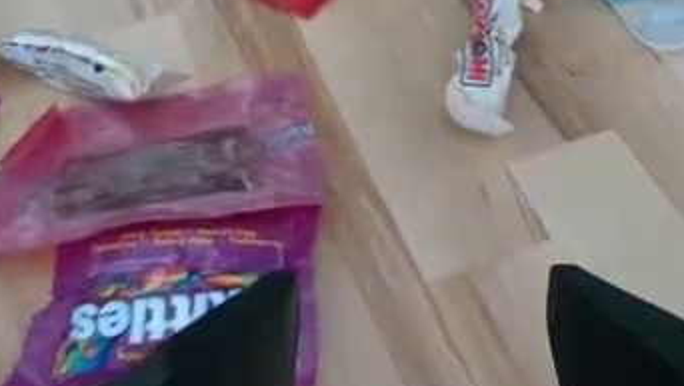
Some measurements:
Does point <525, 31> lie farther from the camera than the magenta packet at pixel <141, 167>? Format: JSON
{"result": true}
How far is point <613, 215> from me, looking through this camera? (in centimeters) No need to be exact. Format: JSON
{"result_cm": 21}
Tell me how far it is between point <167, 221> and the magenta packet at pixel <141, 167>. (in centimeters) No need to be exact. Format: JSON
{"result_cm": 2}
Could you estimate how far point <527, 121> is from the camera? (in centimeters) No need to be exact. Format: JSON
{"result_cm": 23}
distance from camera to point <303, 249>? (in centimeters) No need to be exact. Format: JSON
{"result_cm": 20}
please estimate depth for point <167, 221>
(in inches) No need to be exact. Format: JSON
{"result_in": 8}
